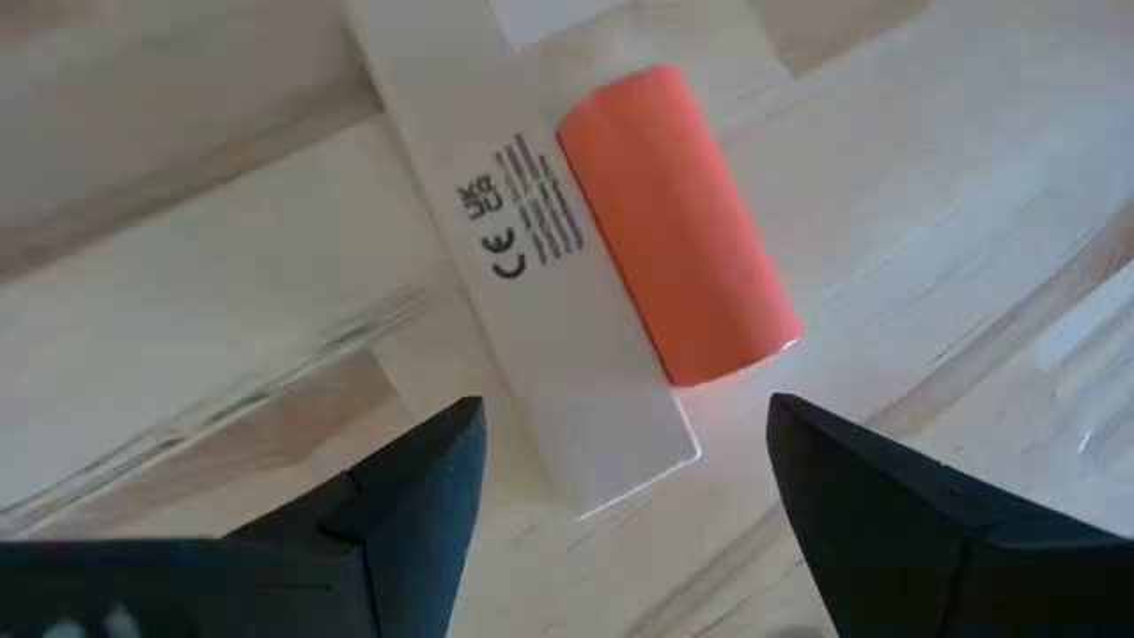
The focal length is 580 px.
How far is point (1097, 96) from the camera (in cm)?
17.7
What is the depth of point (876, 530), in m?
0.07
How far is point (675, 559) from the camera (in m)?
0.13
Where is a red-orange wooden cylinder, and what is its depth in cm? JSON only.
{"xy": [702, 282], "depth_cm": 11.7}
